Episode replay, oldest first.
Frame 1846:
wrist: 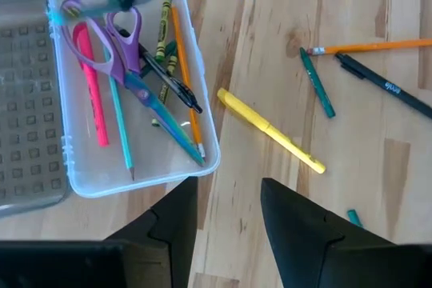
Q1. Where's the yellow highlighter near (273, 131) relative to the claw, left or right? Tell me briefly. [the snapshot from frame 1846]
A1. Right, that's it.

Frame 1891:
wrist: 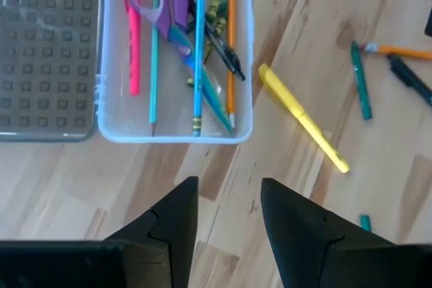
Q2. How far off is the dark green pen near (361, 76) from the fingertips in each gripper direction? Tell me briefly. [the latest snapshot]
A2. Looks like 15.0 centimetres right, 3.2 centimetres up and 18.8 centimetres forward.

